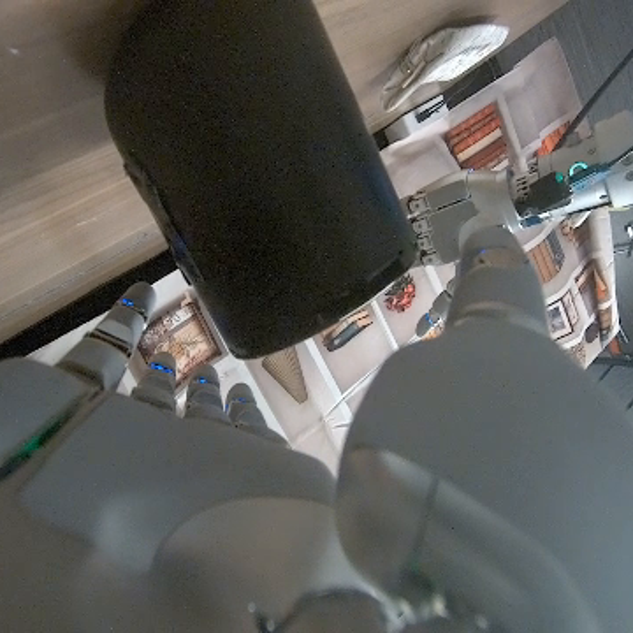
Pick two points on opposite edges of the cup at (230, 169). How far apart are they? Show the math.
Actual size ≈ 8.3 cm
Endpoints: (148, 206), (359, 112)
Apparent size = √((359 − 148)² + (206 − 112)²) = 231 px
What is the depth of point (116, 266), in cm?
58.7
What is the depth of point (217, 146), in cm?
12.6
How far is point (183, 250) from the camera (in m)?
0.149
